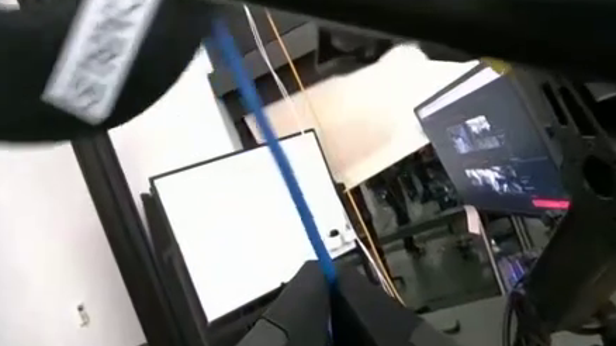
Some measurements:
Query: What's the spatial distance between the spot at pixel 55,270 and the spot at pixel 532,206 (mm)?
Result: 2503 mm
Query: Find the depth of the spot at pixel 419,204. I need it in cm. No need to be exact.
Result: 349 cm
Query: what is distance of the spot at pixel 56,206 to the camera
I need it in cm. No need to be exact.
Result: 259 cm
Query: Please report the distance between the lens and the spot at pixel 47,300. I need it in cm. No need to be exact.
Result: 241 cm
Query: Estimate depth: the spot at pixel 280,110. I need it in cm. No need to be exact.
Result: 344 cm
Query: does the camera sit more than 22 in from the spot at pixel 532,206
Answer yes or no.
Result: Yes
